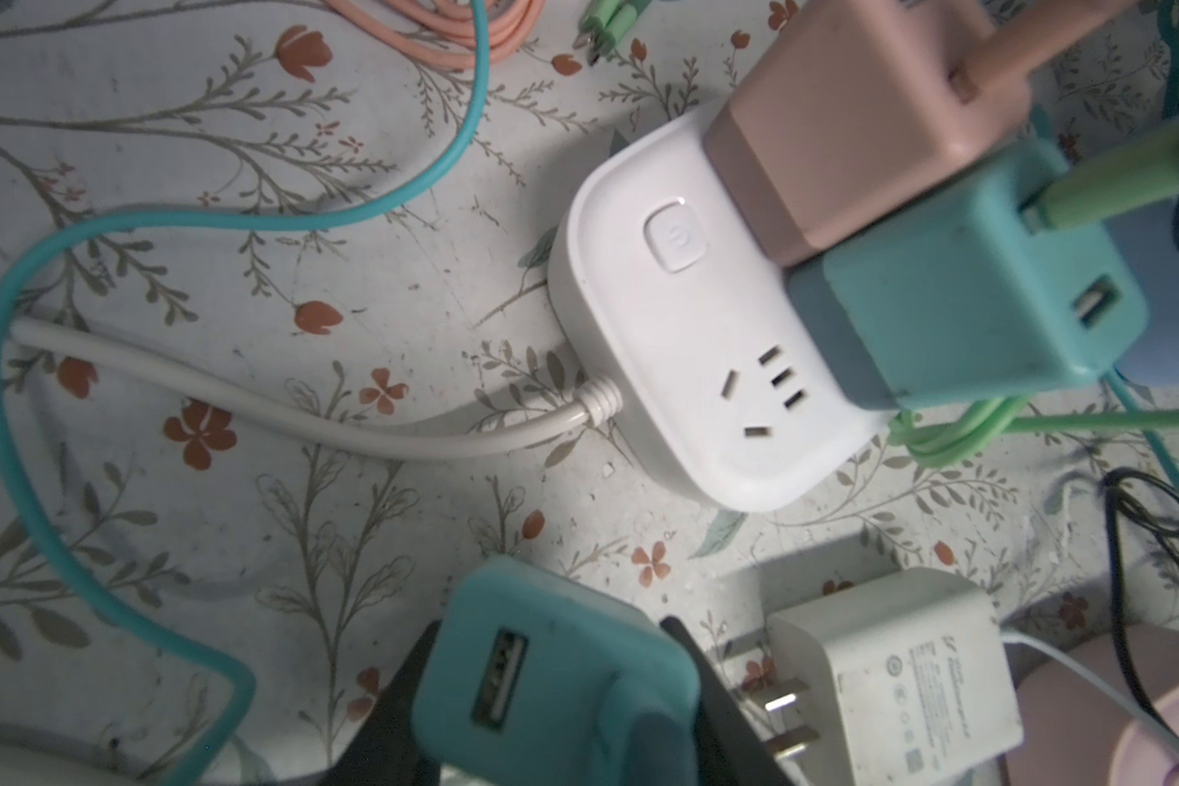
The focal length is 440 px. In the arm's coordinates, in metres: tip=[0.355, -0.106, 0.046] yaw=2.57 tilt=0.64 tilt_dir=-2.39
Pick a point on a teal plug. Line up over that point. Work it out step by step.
Teal plug: at (557, 697)
Spot straight below the gripper: (547, 647)
Offset right in the image ≈ -0.004 m
Offset up in the image ≈ 0.005 m, ignoring height (the point only appears below the landing spot because of the viewpoint)
Image right, in the arm's axes = (cos(yaw), sin(yaw)) = (cos(2.57), sin(2.57)) = (-0.841, 0.541)
Image up, in the arm's axes = (-sin(yaw), cos(yaw)) = (-0.541, -0.841)
Move = offset right × image right + offset up × image up = -0.004 × (-0.841, 0.541) + 0.005 × (-0.541, -0.841) = (0.001, -0.006) m
New position = tip + move = (0.355, -0.106) + (0.001, -0.006) = (0.356, -0.112) m
Distance to move = √(0.001² + (-0.006)²) = 0.006 m
Lined up before moving (within 0.02 m)? 0.006 < 0.02, so yes
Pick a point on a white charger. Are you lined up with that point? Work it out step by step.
White charger: at (888, 656)
Spot straight below the gripper: (547, 647)
Offset right in the image ≈ 0.096 m
Offset up in the image ≈ -0.013 m
Image right, in the arm's axes = (cos(yaw), sin(yaw)) = (cos(2.57), sin(2.57)) = (-0.841, 0.541)
Image up, in the arm's axes = (-sin(yaw), cos(yaw)) = (-0.541, -0.841)
Move = offset right × image right + offset up × image up = 0.096 × (-0.841, 0.541) + (-0.013) × (-0.541, -0.841) = (-0.074, 0.063) m
New position = tip + move = (0.355, -0.106) + (-0.074, 0.063) = (0.281, -0.043) m
Distance to move = √((-0.074)² + 0.063²) = 0.097 m
Lined up (within 0.02 m)? 0.097 ≥ 0.02, so no
